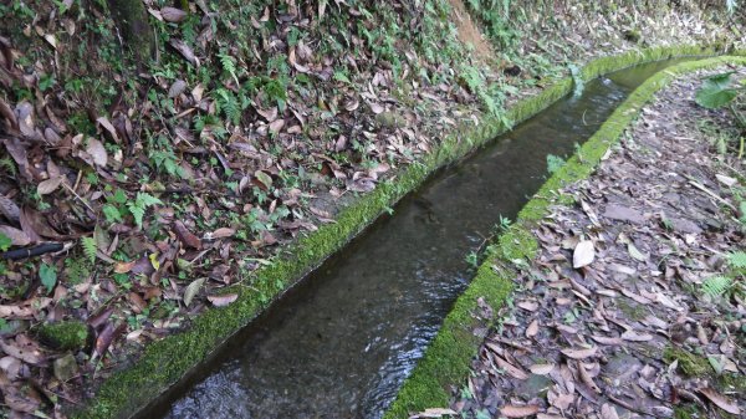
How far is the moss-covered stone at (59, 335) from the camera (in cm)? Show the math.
Opposite edges: (36, 335), (88, 335)
Physical size ≈ 27.5 cm
Apparent size = 88 - 36 = 52 px
Focal length ≈ 490 px
Depth = focal length · physical size / apparent size = 490 · 27.5 / 52 = 259.1 cm
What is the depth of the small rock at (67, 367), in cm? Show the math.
Opposite edges: (65, 353), (65, 381)
Physical size ≈ 14.3 cm
Apparent size = 381 - 353 = 28 px
Depth = focal length · physical size / apparent size = 490 · 14.3 / 28 = 250.2 cm
